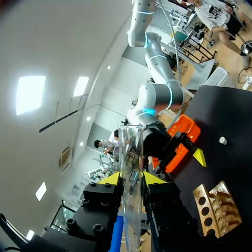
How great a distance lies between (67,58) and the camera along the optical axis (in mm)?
1708

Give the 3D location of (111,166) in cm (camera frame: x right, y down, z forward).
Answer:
(-38.0, 108.8, 283.9)

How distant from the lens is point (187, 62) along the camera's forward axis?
3.095m

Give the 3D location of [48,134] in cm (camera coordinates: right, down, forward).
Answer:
(-190.1, 18.4, 222.5)

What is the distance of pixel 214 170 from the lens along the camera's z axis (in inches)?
9.80

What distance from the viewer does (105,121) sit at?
569.8 cm

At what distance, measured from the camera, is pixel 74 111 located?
327.4cm

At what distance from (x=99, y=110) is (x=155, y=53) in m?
5.329

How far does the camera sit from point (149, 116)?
384 mm

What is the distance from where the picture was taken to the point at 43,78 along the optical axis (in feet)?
4.368

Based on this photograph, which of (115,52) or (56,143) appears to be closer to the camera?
(56,143)

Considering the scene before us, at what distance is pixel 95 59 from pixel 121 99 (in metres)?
2.589

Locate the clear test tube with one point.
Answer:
[129, 152]

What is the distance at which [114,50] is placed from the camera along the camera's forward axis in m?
3.459

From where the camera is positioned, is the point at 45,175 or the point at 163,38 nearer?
the point at 45,175

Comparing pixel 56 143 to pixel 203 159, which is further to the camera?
pixel 56 143

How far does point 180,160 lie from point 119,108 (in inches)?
196.84

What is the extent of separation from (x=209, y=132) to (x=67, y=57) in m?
2.453
